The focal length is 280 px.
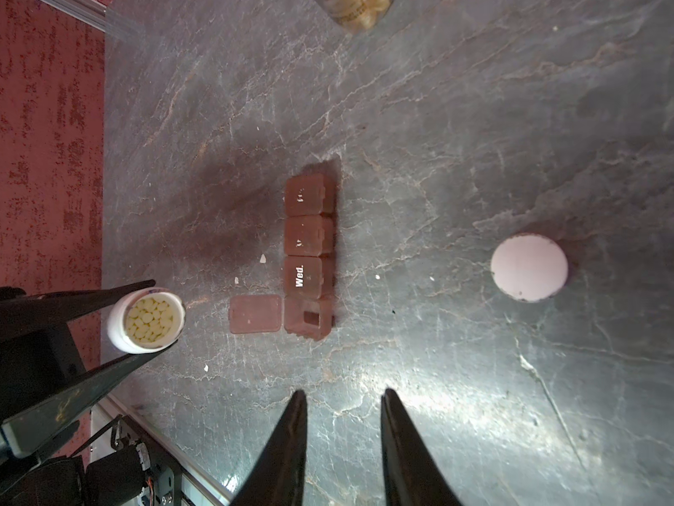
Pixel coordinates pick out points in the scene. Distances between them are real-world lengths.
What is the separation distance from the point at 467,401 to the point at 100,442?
0.659 metres

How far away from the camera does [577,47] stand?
134 millimetres

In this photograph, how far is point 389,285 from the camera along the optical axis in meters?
0.196

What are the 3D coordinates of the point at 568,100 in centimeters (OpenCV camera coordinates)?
(11.4, -7.0, 13.7)

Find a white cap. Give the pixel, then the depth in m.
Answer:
(529,267), 0.138 m

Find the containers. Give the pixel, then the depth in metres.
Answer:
(310, 258), 0.210 metres

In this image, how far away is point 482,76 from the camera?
0.159 meters

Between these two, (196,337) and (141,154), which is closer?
(196,337)

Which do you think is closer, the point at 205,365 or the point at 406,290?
the point at 406,290

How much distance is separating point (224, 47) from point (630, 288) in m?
0.396

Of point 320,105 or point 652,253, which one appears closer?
point 652,253

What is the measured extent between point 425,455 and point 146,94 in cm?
57.2

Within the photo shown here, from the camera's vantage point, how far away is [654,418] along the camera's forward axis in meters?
0.121

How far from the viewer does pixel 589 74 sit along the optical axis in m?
0.132

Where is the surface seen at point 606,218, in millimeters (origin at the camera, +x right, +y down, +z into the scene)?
(125, -15, 129)

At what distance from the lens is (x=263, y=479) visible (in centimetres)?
6.2

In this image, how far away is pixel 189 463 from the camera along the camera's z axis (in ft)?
1.194

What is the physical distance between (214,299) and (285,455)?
291mm

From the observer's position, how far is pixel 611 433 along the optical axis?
13.0cm
